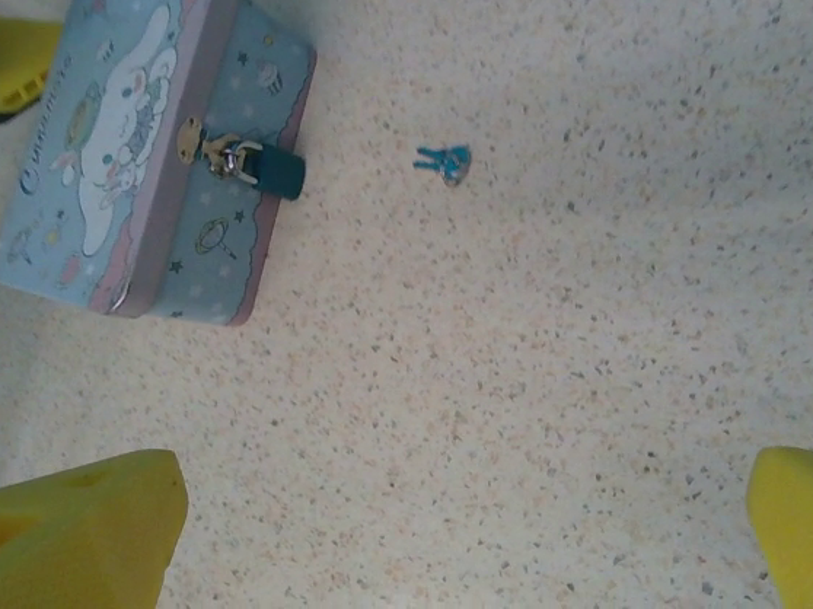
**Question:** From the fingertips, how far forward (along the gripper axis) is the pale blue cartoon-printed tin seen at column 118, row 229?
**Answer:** Around 171mm forward.

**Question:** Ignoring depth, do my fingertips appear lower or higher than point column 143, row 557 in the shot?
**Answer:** The fingertips are higher in the shot.

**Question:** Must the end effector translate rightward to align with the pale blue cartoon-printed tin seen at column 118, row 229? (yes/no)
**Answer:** no

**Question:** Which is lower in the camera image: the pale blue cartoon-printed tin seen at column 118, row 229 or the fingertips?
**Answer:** The fingertips are lower in the camera image.

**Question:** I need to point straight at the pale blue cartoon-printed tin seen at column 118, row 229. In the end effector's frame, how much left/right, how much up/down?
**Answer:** Shift 156mm left and 28mm down.

